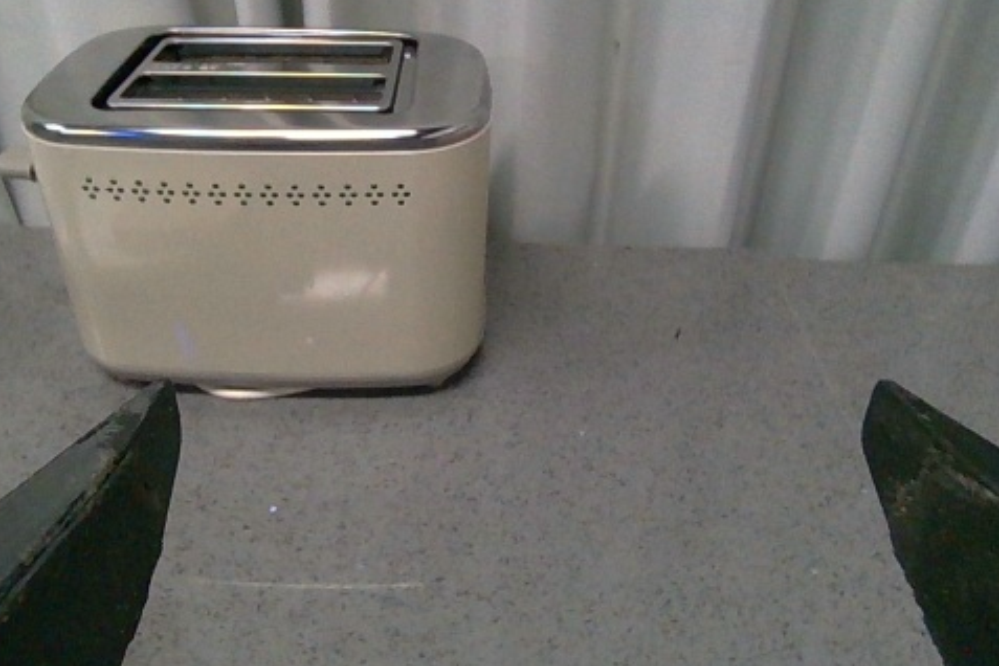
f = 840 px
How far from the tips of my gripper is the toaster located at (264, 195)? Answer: 34.2cm.
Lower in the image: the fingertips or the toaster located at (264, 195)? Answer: The fingertips.
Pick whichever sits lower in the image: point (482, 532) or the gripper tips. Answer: Point (482, 532).
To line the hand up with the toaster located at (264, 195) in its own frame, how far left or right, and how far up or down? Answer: 9.7cm left and 13.6cm down.
